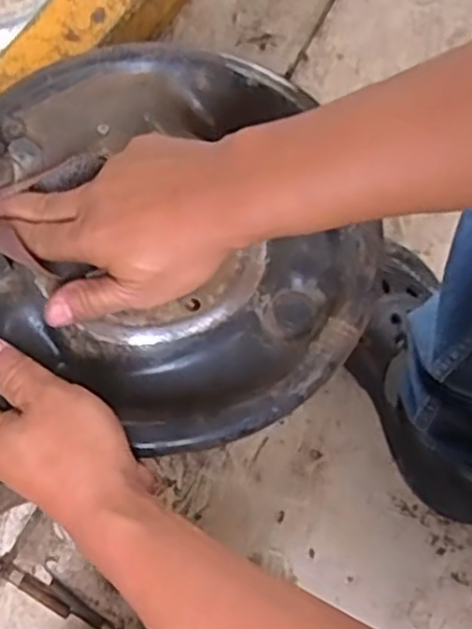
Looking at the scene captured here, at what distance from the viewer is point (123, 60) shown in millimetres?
490

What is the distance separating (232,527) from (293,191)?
0.425 m

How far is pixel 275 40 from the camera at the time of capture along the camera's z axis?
87.3 cm

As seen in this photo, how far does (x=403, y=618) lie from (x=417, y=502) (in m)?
0.106

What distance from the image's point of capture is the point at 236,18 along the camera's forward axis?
0.871 meters

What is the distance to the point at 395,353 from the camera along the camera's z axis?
683mm

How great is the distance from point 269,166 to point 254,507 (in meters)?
0.427

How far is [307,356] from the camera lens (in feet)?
1.343

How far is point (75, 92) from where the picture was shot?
1.572 ft

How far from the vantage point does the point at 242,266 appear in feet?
1.442

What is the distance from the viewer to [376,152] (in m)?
0.340

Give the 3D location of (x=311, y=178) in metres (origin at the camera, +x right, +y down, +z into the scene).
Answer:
(0.032, -0.060, 0.350)

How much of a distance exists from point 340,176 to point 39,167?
20.1 centimetres

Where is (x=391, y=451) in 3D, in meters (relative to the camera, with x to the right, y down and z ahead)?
(0.142, 0.131, 0.713)

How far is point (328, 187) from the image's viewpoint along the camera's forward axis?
0.350 m

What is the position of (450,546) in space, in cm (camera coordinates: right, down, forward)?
(19.4, 21.7, 70.4)

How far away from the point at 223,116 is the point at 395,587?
451 mm

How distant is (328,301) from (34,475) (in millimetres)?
198
